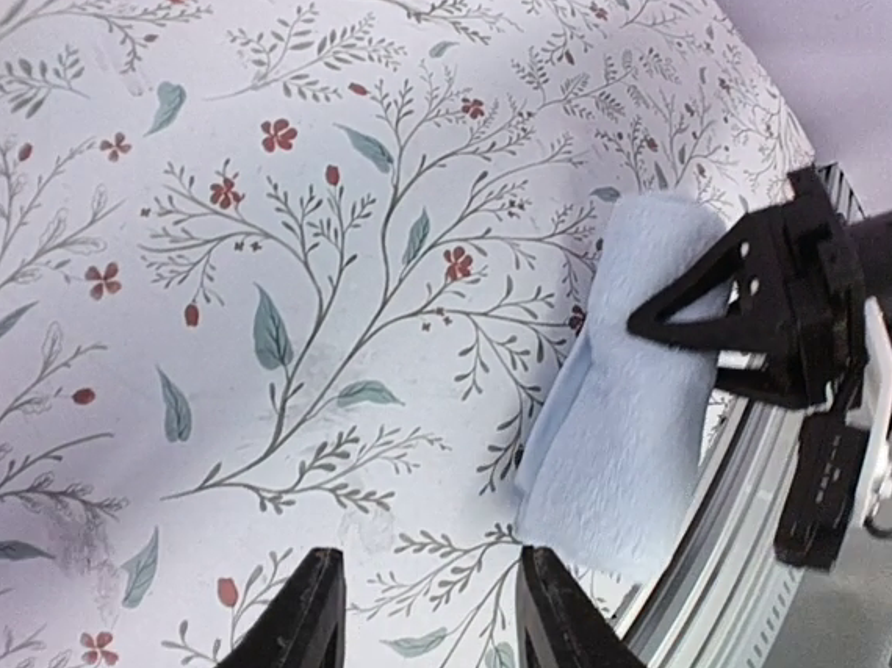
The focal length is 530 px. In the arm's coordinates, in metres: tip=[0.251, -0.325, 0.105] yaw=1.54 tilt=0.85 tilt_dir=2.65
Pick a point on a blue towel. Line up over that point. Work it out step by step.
Blue towel: at (607, 476)
Where the gripper would land: (307, 513)
Gap right in the image ≈ 0.102 m
Gap up in the image ≈ 0.013 m
Image right, in the arm's axes = (cos(yaw), sin(yaw)) = (cos(1.54), sin(1.54)) = (0.031, 1.000)
Image up, in the arm's axes = (-sin(yaw), cos(yaw)) = (-1.000, 0.031)
Move = gap right × image right + gap up × image up = 0.102 × (0.031, 1.000) + 0.013 × (-1.000, 0.031) = (-0.010, 0.102) m
Goal = tip + move = (0.251, -0.325) + (-0.010, 0.102) = (0.241, -0.223) m
Length of the move = √((-0.010)² + 0.102²) = 0.102 m
Already lined up (within 0.02 m)? 0.102 ≥ 0.02, so no
